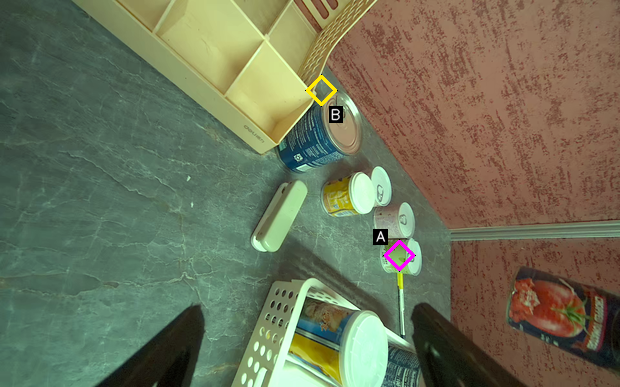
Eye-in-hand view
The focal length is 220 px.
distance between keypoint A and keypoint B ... 371 mm
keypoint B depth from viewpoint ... 454 mm
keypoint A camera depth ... 469 mm
